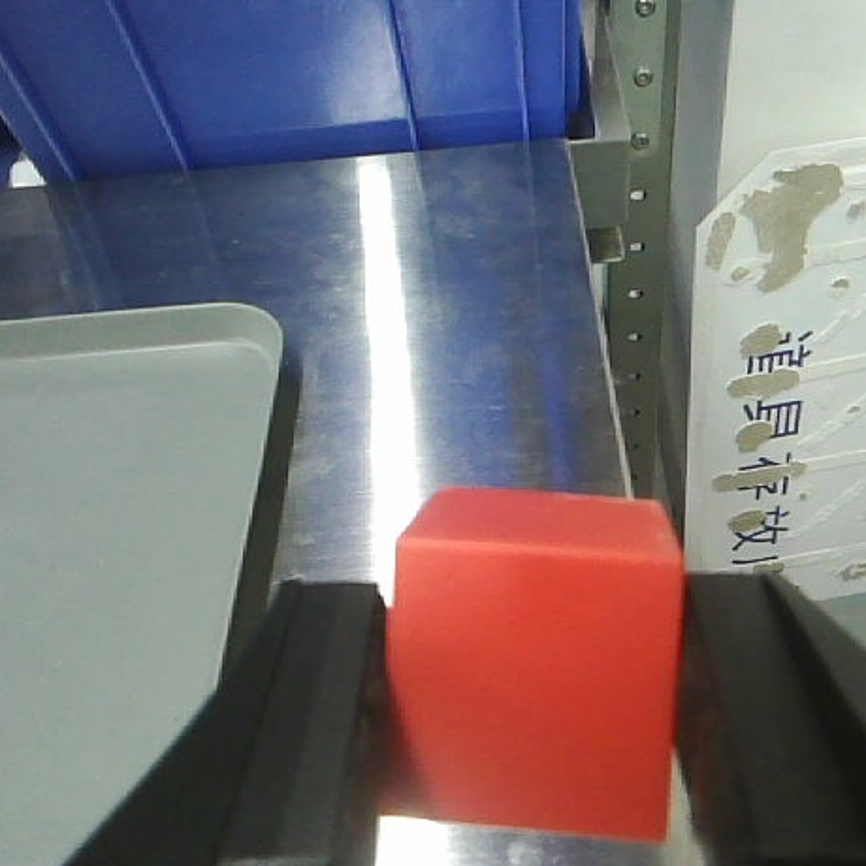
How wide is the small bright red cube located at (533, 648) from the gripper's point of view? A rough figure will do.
31 mm.
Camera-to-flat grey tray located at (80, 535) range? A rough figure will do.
341 mm.
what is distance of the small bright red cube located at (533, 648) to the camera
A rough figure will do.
98 mm.
